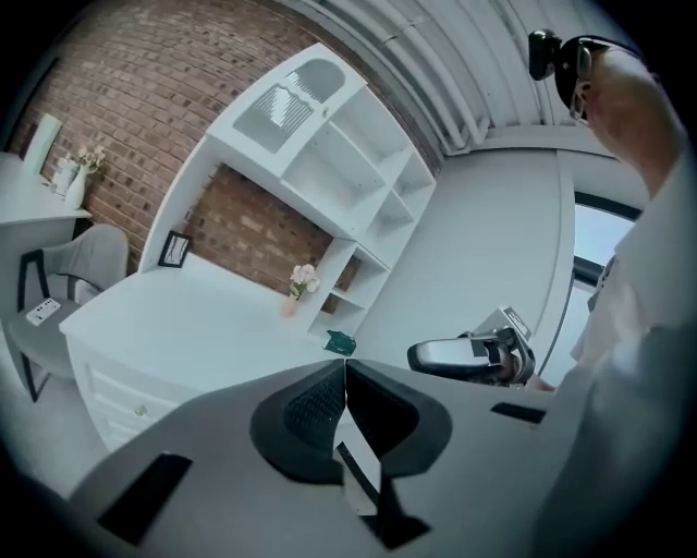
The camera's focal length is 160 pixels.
Q1. Point (333, 184): more than 200 cm from the lens or not? True or false?
A1. False.

Q2. depth from camera for point (474, 197)
A2. 99.2 cm.

Q3. Say how far point (474, 197) is from point (459, 230).
A3. 32.9 cm.

Q4. Give the depth of point (452, 231) relative to the camera.
A4. 104.3 cm.

Q5. Now determine: point (282, 277) or point (339, 136), which is farther from the camera?
A5. Point (282, 277).

Q6. If I'm looking through this camera, how far away is point (459, 230)?
A6. 100.9 cm.

